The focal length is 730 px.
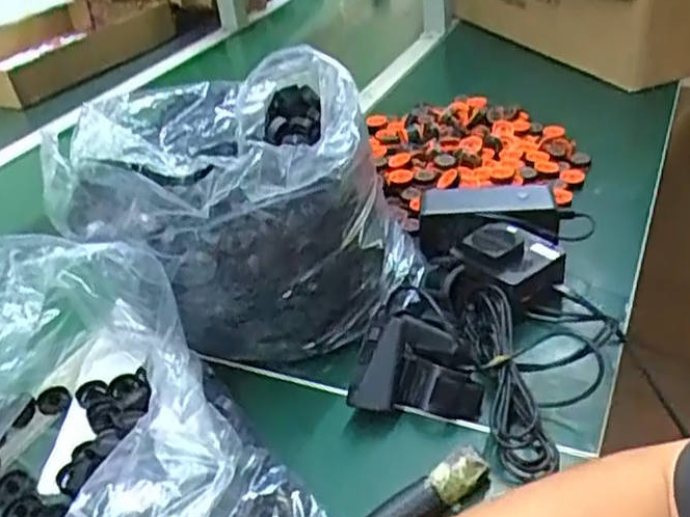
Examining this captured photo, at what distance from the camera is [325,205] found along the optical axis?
52.8 cm

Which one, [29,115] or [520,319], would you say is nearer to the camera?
[520,319]

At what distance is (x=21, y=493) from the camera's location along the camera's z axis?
512 mm

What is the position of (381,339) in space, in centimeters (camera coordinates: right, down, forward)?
(2.7, 6.0, 53.8)

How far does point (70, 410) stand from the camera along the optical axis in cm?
57.5

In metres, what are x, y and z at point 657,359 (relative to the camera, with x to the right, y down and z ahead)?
(0.644, 0.209, 1.502)

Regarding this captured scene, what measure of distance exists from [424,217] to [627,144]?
52.8 centimetres

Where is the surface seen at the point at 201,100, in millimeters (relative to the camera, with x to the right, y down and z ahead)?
(-128, -141, 648)

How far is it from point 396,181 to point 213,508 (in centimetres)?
43.7

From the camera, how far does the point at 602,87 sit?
99.5 cm

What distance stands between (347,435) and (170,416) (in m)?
0.134

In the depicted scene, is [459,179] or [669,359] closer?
[459,179]

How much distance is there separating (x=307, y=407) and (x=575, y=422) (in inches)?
7.89

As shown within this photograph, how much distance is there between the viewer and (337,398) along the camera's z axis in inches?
22.48

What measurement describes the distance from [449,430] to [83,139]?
1.170ft

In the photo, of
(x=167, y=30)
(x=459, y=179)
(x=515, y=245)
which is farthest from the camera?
(x=167, y=30)

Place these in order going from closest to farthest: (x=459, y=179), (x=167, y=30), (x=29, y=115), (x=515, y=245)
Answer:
(x=515, y=245) → (x=459, y=179) → (x=29, y=115) → (x=167, y=30)

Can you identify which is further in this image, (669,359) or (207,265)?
(669,359)

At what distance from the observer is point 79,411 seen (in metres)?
0.571

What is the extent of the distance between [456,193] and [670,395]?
3.400 ft

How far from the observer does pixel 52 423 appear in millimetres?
568

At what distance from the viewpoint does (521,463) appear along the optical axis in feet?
1.633

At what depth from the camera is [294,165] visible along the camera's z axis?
0.568 m
